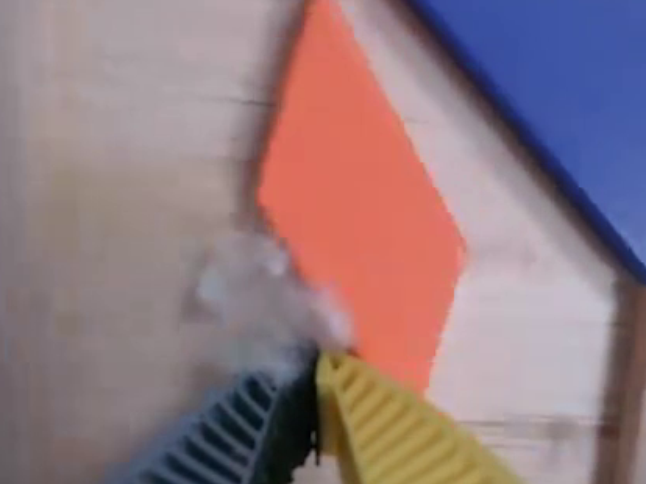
What's the camera's distance to the point at (599, 130)?
Answer:
10.9cm
If I drew a straight line from the dark blue triangle at (567, 83) to the orange parallelogram at (358, 228), how long would it be?
Answer:
4.0cm
Range to the dark blue triangle at (567, 83)?
Answer:
10.8cm
